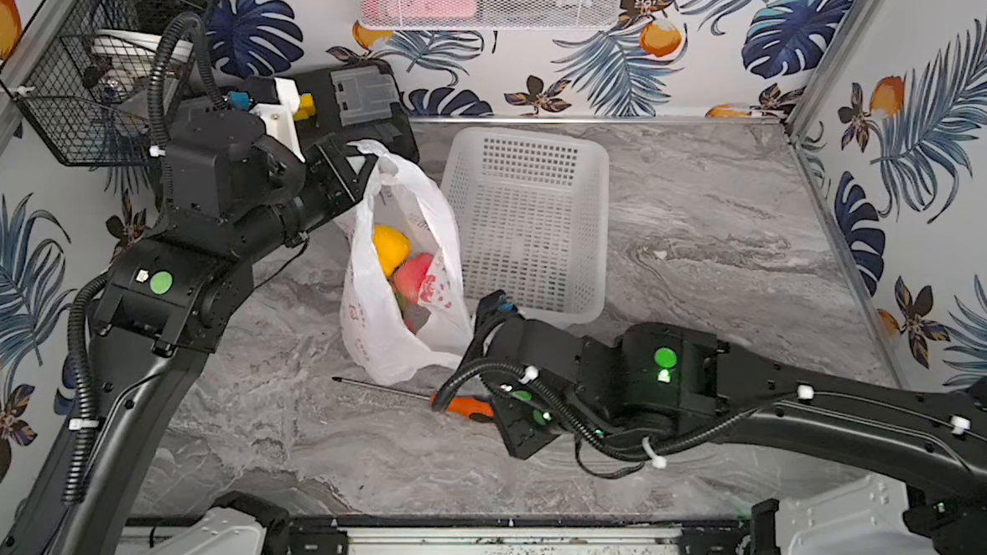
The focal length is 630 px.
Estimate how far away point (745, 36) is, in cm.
112.8
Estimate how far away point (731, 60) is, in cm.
117.0
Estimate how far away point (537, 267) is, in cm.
102.6
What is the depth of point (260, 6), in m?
1.066
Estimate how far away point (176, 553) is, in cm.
53.7
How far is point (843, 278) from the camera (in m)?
1.029
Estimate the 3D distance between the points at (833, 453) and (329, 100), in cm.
83.0
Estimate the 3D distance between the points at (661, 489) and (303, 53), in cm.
91.3
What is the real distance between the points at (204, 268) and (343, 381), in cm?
52.2
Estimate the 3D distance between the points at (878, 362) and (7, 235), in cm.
119.8
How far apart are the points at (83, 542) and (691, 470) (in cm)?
71.6
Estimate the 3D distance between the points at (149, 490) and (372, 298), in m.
0.459
